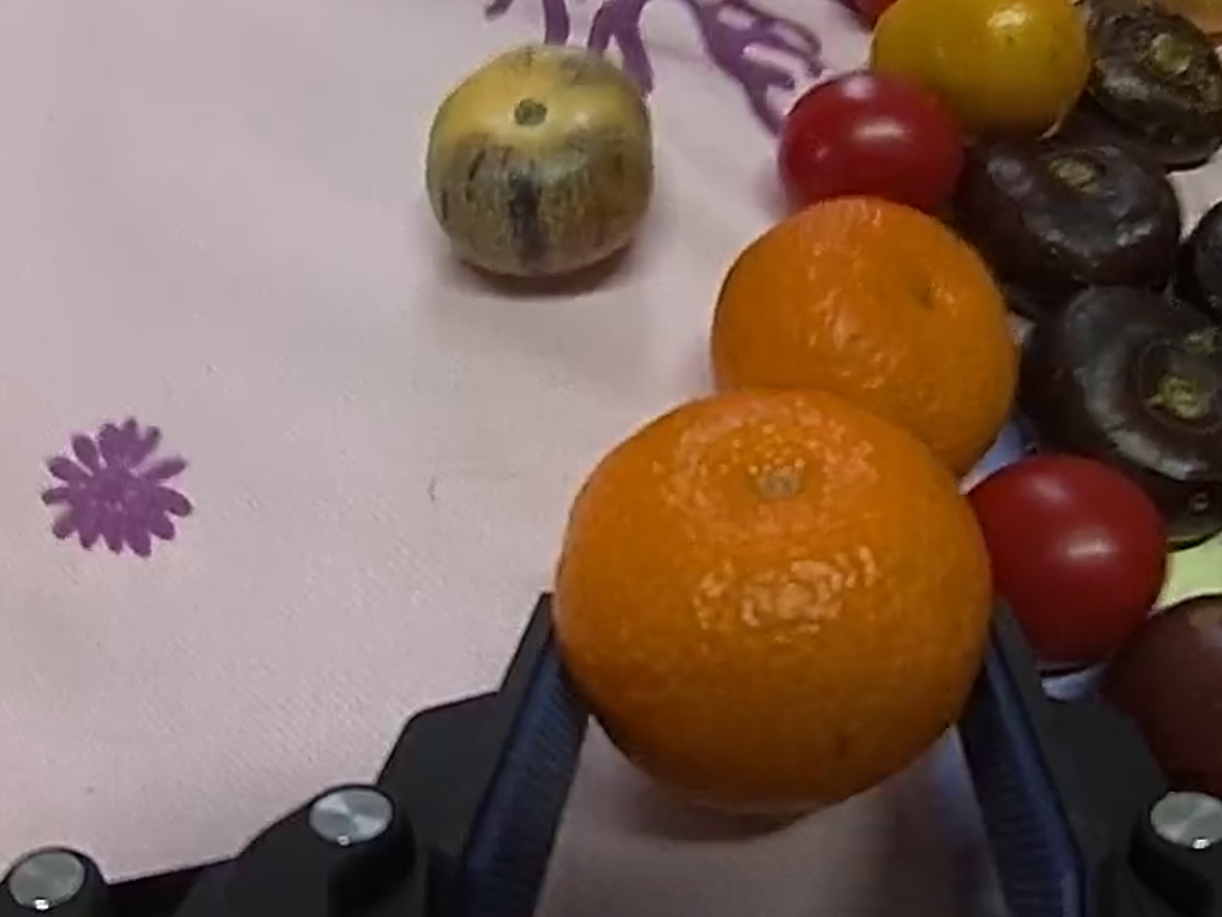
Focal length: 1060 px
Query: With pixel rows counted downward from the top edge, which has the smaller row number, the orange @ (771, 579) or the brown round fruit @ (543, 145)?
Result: the brown round fruit
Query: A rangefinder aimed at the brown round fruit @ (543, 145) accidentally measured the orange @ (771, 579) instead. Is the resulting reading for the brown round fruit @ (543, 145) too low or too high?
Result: too low
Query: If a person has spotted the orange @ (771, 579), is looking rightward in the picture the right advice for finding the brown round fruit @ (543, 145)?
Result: no
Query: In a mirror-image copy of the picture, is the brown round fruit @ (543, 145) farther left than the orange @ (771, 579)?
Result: no
